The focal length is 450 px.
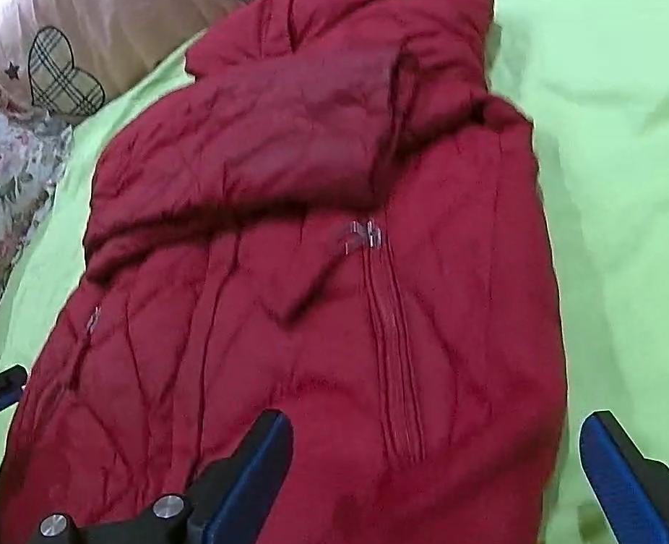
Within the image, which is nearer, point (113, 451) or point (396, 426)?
point (396, 426)

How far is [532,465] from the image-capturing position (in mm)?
138

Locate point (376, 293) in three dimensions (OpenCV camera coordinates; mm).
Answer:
(22, 11, 226)

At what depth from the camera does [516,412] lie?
0.147 metres

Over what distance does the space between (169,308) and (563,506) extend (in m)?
0.297

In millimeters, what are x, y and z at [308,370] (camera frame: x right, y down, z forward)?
(-14, 49, 220)

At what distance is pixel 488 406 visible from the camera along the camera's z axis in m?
0.161

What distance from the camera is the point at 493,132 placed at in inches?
10.01

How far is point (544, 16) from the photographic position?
330mm

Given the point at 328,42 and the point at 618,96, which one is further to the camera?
the point at 328,42

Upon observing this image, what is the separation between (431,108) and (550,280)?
0.152 metres

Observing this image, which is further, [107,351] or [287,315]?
[107,351]

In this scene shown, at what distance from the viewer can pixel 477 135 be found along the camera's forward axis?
258 millimetres

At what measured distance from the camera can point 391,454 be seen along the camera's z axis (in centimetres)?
17.4

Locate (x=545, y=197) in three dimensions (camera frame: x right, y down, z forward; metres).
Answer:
(0.122, -0.045, 0.238)

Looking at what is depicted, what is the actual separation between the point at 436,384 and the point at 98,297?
0.366 meters

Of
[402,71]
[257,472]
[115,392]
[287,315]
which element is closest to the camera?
[257,472]

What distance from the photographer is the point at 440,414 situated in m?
0.174

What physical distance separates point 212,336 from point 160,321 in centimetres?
7.3

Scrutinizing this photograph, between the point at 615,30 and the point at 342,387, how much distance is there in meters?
0.353

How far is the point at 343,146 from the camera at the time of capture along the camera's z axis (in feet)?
0.886

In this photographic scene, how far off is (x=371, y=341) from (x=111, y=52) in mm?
708

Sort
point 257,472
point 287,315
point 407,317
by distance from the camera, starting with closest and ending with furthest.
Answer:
point 257,472 < point 407,317 < point 287,315
